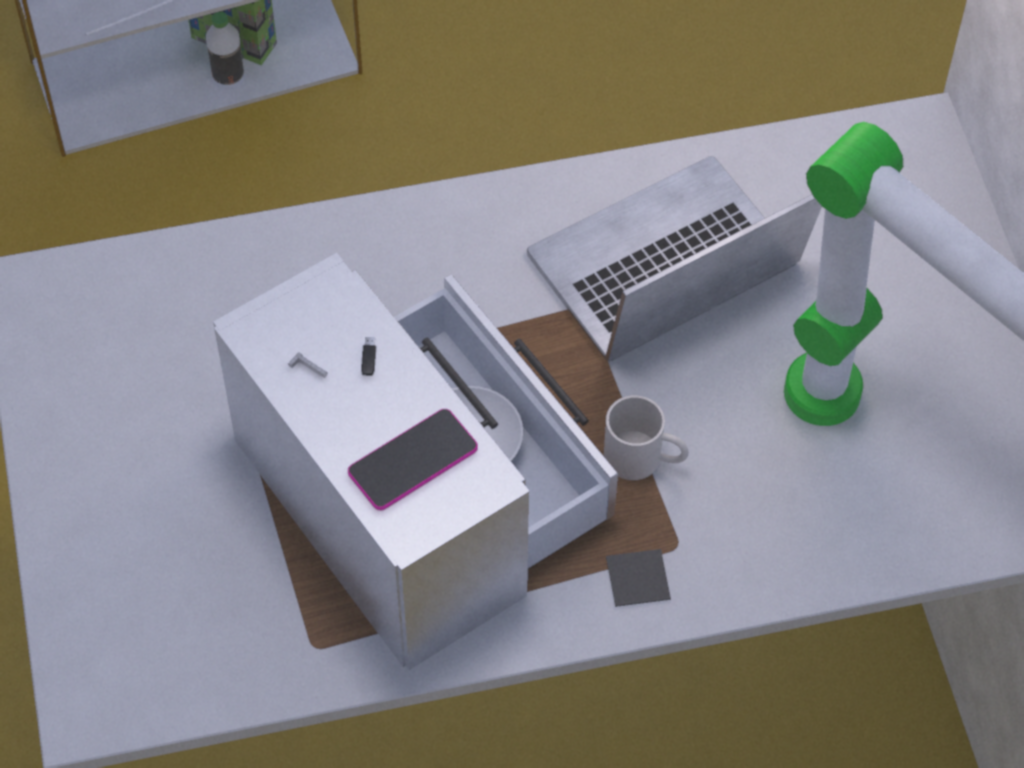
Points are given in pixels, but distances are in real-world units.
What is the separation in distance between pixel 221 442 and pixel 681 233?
2.268 ft

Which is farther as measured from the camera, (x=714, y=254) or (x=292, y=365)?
(x=714, y=254)

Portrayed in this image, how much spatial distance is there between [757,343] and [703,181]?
26.7cm

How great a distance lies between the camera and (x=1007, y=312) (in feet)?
8.699

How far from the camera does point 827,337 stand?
2930 millimetres

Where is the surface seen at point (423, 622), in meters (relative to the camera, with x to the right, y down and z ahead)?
(-0.106, 0.285, 2.826)

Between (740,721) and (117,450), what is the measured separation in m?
1.300

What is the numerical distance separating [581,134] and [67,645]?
192.5cm

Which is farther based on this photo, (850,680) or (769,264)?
(850,680)

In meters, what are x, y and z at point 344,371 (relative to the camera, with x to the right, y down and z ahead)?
(-0.199, -0.015, 2.817)

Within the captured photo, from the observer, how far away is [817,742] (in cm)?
387.7

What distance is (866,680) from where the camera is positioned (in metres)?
3.936

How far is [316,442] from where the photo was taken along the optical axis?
276.6 centimetres

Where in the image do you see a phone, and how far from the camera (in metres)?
(412, 459), 2.745 metres

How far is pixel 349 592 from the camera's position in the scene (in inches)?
116.30

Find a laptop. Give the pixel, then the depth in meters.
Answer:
[661,241], 3.232 meters

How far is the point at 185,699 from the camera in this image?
113.61 inches

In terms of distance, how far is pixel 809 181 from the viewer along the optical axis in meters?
2.730

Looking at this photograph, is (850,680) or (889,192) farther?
(850,680)
